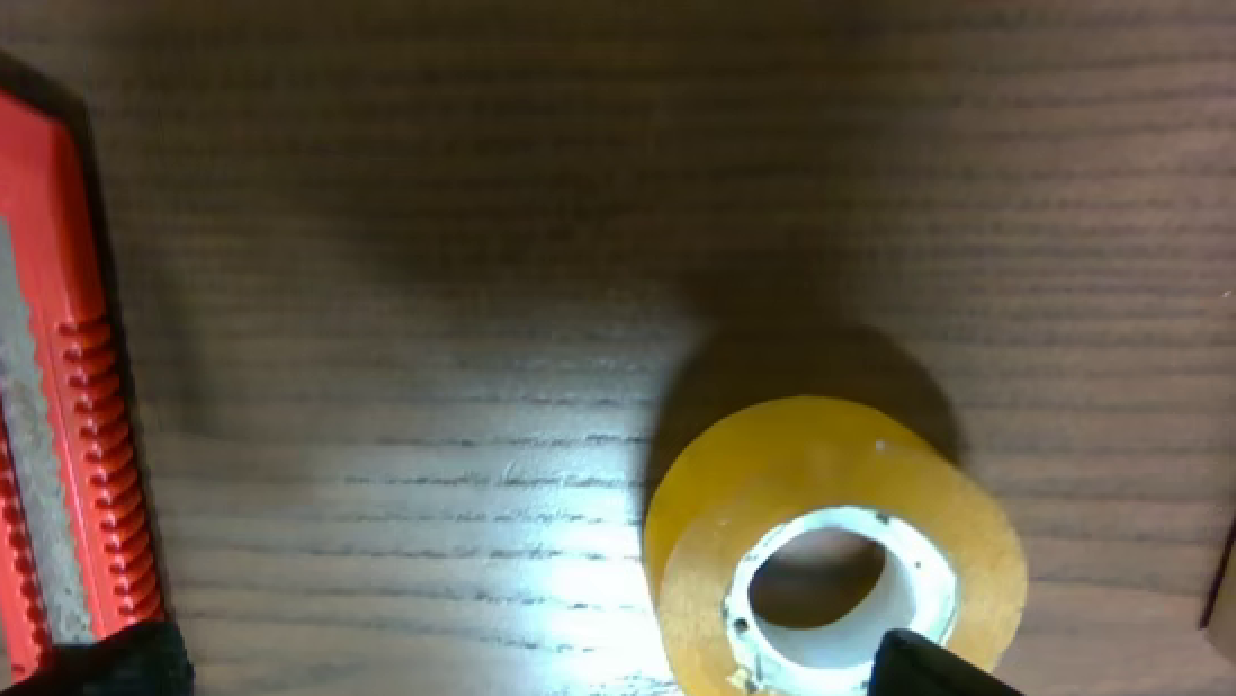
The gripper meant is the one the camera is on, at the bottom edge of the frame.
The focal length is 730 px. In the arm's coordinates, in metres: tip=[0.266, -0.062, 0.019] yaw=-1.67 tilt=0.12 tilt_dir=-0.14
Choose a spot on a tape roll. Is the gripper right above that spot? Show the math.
Tape roll: pixel (802, 465)
Where the gripper would land: (517, 537)
Offset right in the picture ≈ 0.039 m
Offset up in the picture ≈ 0.023 m
Picture right, in the arm's axes = (cos(yaw), sin(yaw)) = (cos(-1.67), sin(-1.67)) = (-0.099, -0.995)
Picture up, in the arm's axes = (-sin(yaw), cos(yaw)) = (0.995, -0.099)
Move = offset right * picture right + offset up * picture up = 0.039 * (-0.099, -0.995) + 0.023 * (0.995, -0.099) = (0.019, -0.041) m
Goal = tip + move = (0.266, -0.062) + (0.019, -0.041) = (0.285, -0.103) m
Length of the move = sqrt(0.019^2 + (-0.041)^2) = 0.045 m
Lined up (within 0.02 m)? 0.045 >= 0.02, so no
